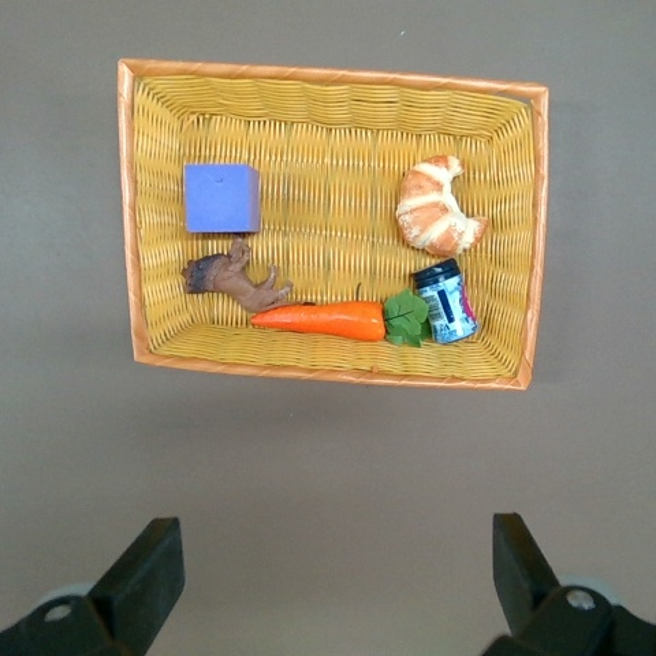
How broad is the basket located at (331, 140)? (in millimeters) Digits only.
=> 397
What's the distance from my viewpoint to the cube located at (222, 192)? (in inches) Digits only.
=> 19.5
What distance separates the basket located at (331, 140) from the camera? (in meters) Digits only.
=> 0.543
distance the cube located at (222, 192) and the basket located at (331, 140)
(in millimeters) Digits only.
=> 128
